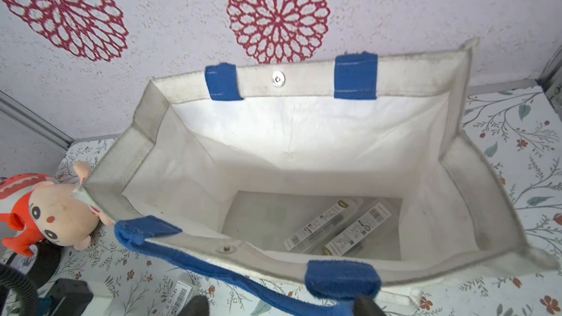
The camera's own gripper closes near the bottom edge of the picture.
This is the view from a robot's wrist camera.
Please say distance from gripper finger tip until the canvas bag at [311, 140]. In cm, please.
18.7
